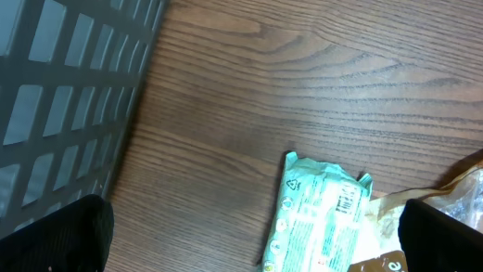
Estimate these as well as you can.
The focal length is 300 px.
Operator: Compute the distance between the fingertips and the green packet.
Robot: roughly 181 mm
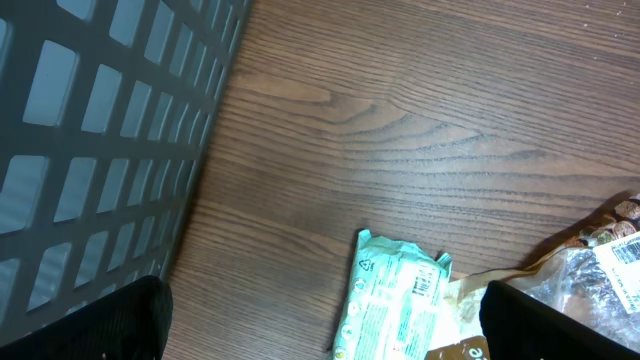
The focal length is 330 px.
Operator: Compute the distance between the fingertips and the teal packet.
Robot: roughly 179 mm
